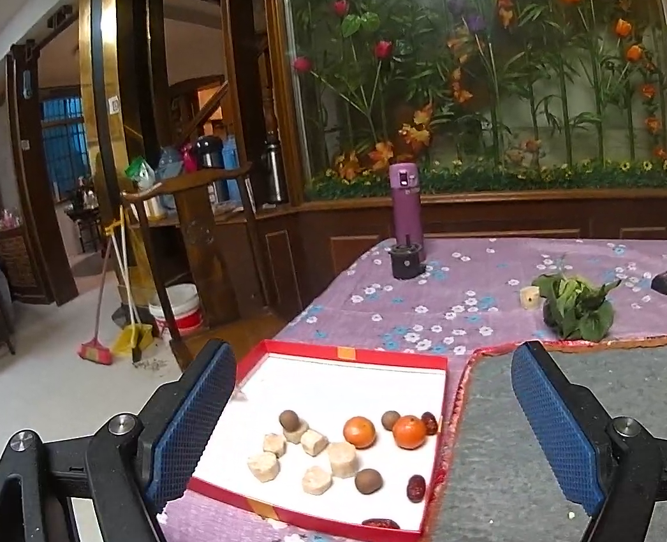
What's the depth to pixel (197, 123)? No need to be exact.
About 2.1 m
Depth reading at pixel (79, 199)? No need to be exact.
About 4.3 m
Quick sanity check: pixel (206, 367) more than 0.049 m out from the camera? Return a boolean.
True
